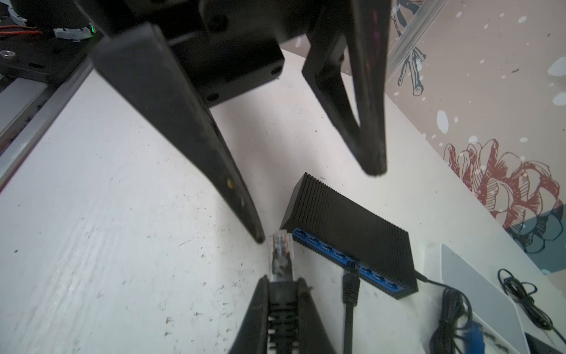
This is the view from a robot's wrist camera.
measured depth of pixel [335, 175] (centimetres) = 29
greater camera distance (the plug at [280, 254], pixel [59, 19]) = pixel [59, 19]
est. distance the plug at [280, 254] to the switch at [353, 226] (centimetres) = 14
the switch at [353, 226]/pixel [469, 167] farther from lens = pixel [469, 167]
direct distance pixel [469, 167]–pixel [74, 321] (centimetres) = 71
